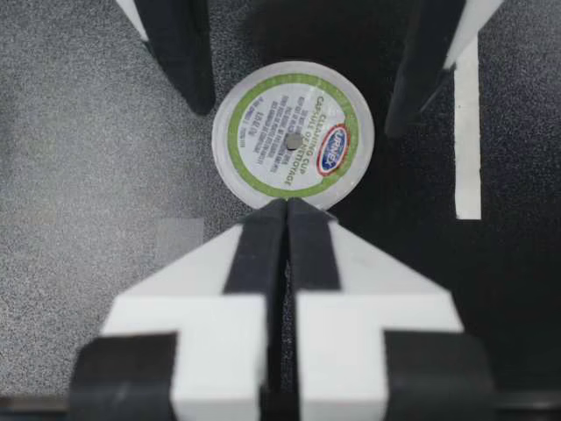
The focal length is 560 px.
am i right that the point at column 24, row 303 is further from camera than the capsule seen at column 294, row 135
[1] No [2] Yes
[2] Yes
distance camera the point at column 12, row 67
[1] 22.1 centimeters [2] 45.0 centimeters [3] 5.3 centimeters [4] 10.8 centimeters
[1] 22.1 centimeters
I'd like the distance from the camera to the point at column 380, row 52.
[1] 9.6 centimeters [2] 43.0 centimeters [3] 20.3 centimeters [4] 91.3 centimeters
[3] 20.3 centimeters
Compute the depth of the point at column 31, row 209 in camera coordinates.
[1] 5.6 centimeters [2] 10.8 centimeters [3] 20.9 centimeters
[3] 20.9 centimeters
I'd like the distance from the camera to the point at column 104, row 98.
[1] 9.7 centimeters [2] 21.4 centimeters
[2] 21.4 centimeters
